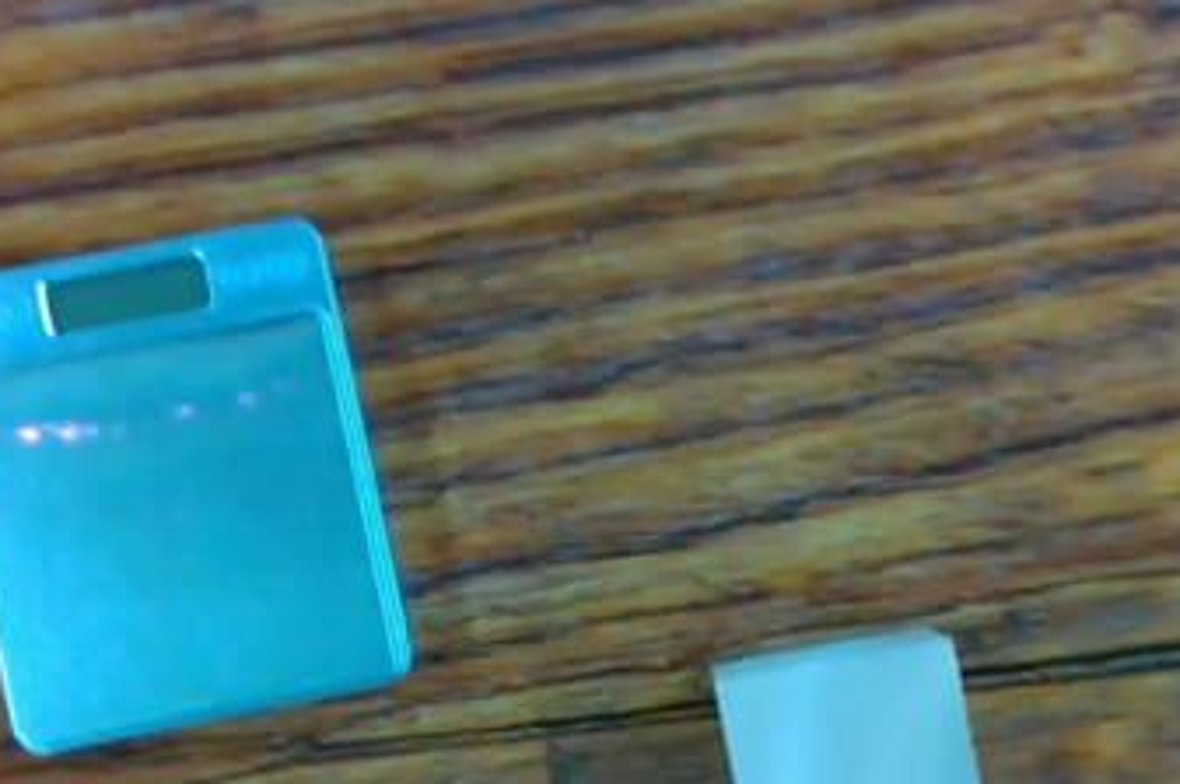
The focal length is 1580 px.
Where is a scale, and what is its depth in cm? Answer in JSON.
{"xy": [138, 365], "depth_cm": 41.9}
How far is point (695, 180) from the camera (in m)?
0.44
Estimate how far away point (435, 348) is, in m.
0.43
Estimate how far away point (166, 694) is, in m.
0.42
